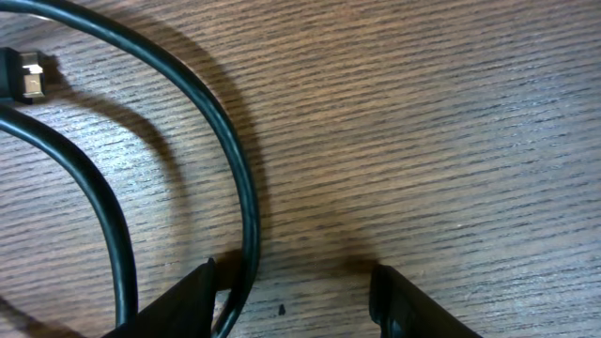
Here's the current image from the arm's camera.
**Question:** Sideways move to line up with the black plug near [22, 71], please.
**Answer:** 8.0 cm left or so.

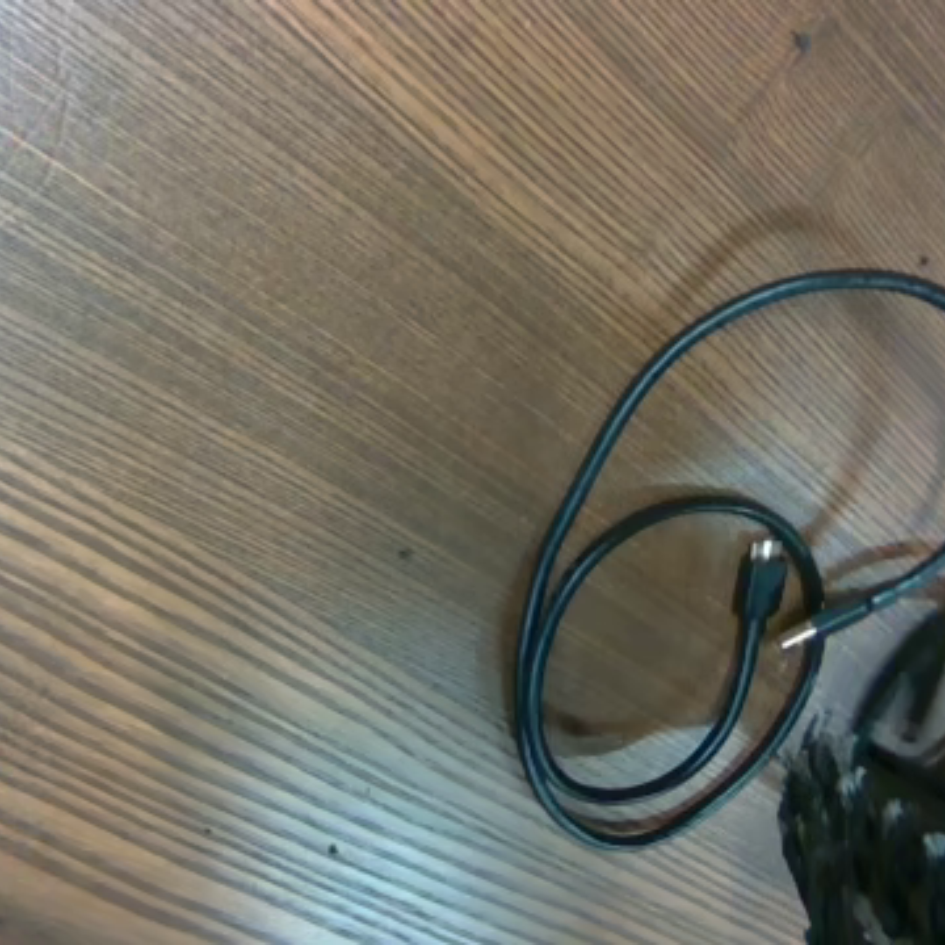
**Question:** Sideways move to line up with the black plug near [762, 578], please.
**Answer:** 12.5 cm right or so.

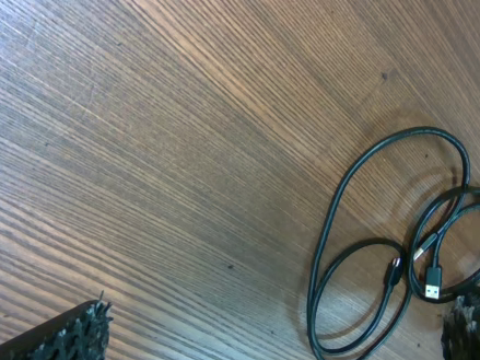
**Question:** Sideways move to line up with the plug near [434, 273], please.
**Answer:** 14.9 cm right or so.

